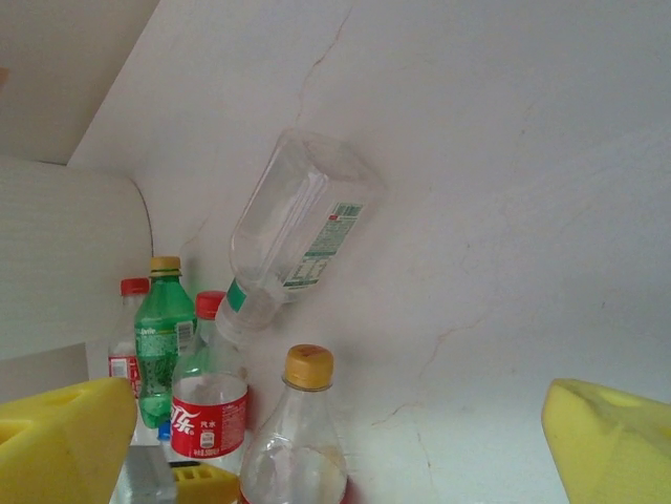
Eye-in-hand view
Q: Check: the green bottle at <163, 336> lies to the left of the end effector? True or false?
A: true
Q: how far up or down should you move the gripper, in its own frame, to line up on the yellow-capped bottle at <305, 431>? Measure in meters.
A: 0.142 meters down
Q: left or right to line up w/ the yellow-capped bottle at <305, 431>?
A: left
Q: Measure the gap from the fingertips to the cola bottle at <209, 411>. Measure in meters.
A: ~0.268 meters
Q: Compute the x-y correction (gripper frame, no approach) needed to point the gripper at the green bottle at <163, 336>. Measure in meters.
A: 0.162 meters left, 0.169 meters down
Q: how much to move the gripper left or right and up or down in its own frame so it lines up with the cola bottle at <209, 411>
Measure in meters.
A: 0.101 meters left, 0.186 meters down
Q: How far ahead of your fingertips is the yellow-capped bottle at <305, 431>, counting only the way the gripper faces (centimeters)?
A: ~10.9 centimeters
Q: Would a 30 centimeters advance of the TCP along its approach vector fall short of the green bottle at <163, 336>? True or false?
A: false
